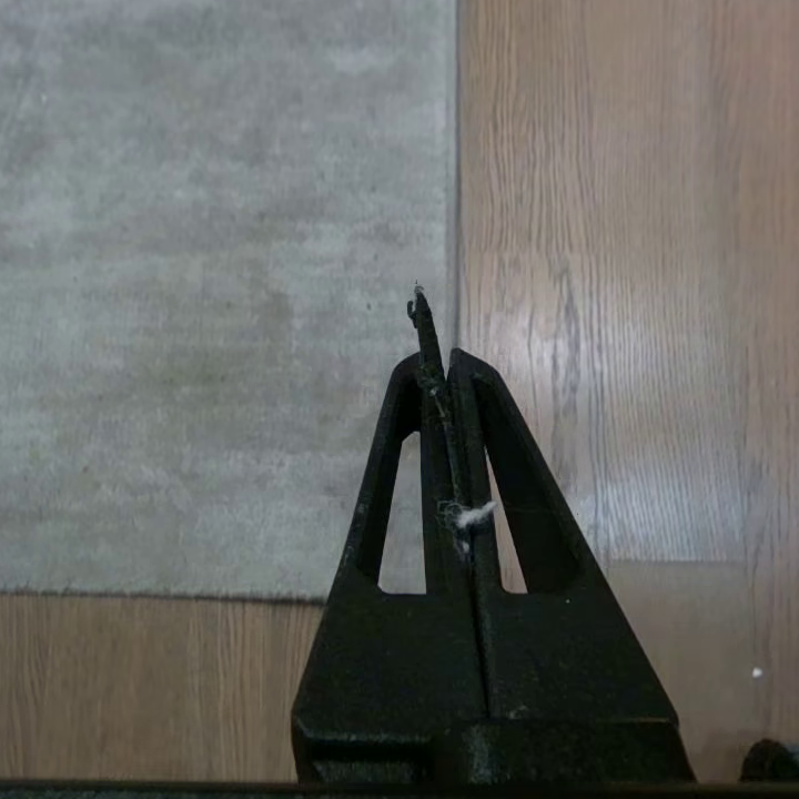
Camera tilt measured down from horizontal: 79 deg
